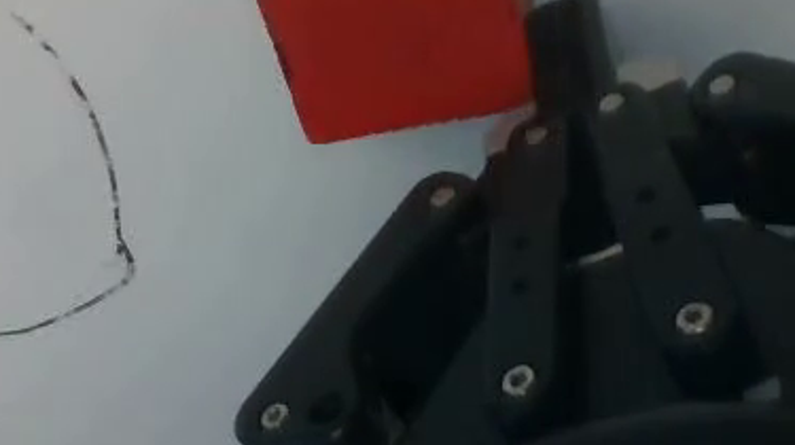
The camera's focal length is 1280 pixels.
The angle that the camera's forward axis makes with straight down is 40°.
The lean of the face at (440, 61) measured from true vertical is 86°.
